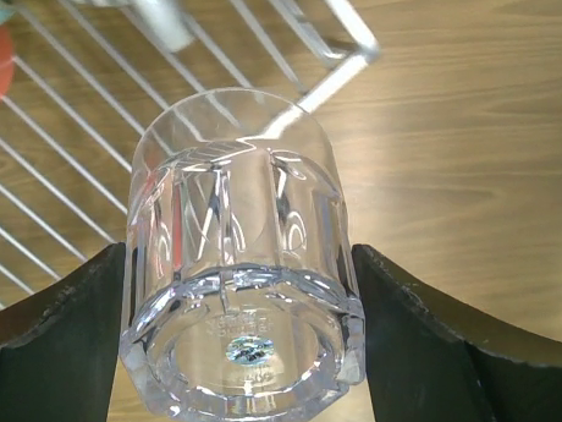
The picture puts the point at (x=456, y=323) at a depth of 8.9 centimetres.
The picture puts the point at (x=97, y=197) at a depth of 35.1 centimetres.
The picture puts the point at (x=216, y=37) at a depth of 33.3 centimetres.
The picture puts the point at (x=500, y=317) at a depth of 46.1 centimetres.
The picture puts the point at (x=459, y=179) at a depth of 40.4 centimetres.
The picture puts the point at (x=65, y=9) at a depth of 31.1 centimetres.
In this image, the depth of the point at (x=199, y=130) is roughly 15.3 centimetres.
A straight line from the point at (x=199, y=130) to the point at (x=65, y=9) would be 22.8 centimetres long.
